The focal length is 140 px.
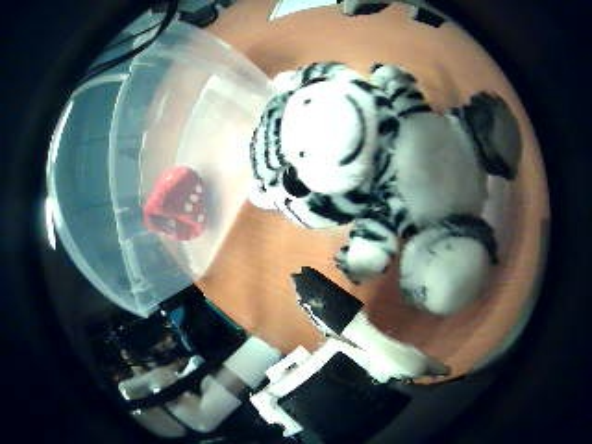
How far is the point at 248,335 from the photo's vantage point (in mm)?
306

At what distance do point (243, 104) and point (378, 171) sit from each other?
9.6 centimetres

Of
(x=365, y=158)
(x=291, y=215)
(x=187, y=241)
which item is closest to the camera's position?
(x=365, y=158)

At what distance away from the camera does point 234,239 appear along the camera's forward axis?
19.6 cm

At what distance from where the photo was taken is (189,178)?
0.09 m

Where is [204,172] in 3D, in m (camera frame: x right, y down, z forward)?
(-0.072, -0.037, 0.098)

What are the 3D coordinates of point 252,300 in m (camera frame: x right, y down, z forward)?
(-0.069, 0.139, 0.207)

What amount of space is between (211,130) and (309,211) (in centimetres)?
8.6

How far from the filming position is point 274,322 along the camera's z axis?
19.2 centimetres

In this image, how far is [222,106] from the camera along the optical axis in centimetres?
6.7

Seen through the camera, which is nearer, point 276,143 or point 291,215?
point 276,143

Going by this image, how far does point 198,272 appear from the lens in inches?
9.67

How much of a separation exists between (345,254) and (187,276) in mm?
300

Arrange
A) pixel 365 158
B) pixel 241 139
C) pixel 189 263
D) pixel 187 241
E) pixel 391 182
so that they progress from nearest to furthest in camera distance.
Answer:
pixel 365 158
pixel 391 182
pixel 241 139
pixel 187 241
pixel 189 263

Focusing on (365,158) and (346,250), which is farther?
(346,250)

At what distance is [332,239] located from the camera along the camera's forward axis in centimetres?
12.4

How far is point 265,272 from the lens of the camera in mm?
176

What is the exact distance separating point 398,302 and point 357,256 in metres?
0.10

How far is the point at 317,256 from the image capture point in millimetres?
134

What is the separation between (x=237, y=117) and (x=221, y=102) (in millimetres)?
19

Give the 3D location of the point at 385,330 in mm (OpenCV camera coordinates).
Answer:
(104, 127, 108)

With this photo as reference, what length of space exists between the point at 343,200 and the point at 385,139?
0.03 meters
